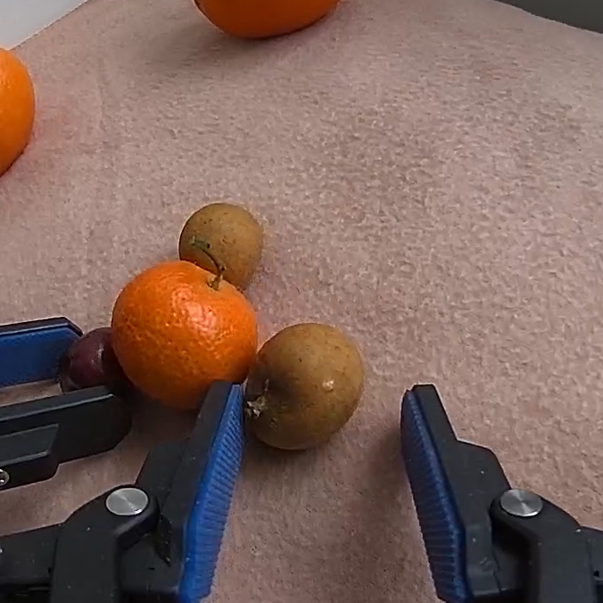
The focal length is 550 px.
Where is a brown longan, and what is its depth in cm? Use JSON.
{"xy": [306, 385], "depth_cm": 11.2}
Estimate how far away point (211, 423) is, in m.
0.100
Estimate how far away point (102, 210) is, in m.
0.184
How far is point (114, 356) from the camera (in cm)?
13.4
